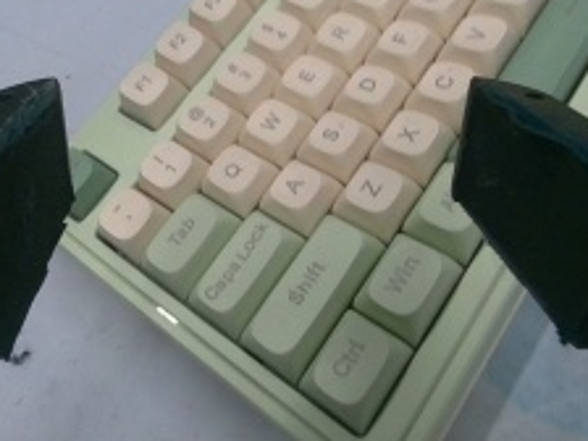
Operator: From this photo, how wide is the Ctrl key @ 363,355 (centimeters)? Answer in a sentence.
Robot: The physical width of the Ctrl key @ 363,355 comes out to 1.7 centimetres.
Operator: Looking at this photo, what's the depth of the green space bar (centimeters)? Answer in a sentence.
Robot: The z-distance from the camera to the green space bar is 15.4 centimetres.
